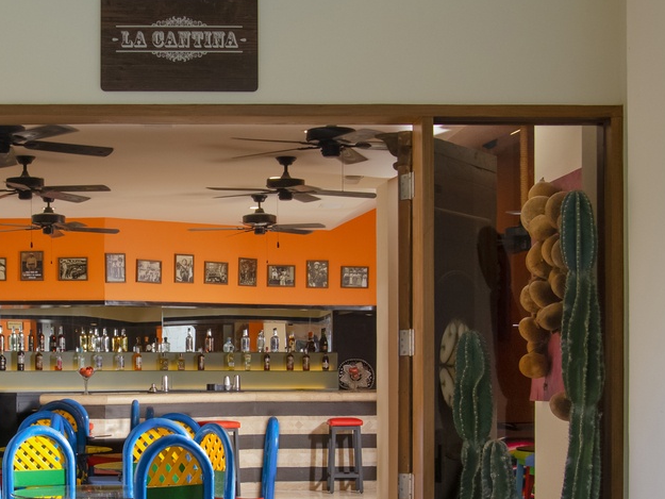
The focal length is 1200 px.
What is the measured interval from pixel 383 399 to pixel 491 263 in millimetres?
4569

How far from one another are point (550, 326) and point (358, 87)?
41.7 inches

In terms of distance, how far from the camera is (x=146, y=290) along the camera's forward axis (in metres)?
12.4

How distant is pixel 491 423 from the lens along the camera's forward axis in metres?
4.08

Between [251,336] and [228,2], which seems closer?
[228,2]

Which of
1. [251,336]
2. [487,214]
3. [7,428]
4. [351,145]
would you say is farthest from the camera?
[251,336]

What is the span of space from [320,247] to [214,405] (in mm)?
3468

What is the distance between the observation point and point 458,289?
462 cm

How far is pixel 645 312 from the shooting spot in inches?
146

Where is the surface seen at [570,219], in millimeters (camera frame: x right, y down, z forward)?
(759, -90, 3998)

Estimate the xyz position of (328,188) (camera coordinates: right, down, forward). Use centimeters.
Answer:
(-4, -49, 992)

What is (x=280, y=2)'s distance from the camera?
4.23m

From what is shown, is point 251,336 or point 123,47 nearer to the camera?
point 123,47

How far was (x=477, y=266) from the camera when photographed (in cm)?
473

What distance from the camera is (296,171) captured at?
29.8 ft

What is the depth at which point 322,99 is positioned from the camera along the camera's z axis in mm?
4206

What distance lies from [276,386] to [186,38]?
9175 millimetres

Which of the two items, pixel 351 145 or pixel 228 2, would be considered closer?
pixel 228 2

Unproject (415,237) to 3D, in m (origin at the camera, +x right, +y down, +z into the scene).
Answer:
(0.29, -0.04, 4.37)

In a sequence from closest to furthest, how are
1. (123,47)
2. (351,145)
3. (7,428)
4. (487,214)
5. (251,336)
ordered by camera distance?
(123,47) → (487,214) → (351,145) → (7,428) → (251,336)

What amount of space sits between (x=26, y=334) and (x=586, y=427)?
9376 mm

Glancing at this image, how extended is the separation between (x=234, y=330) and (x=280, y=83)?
921cm

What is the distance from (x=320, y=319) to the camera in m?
13.5
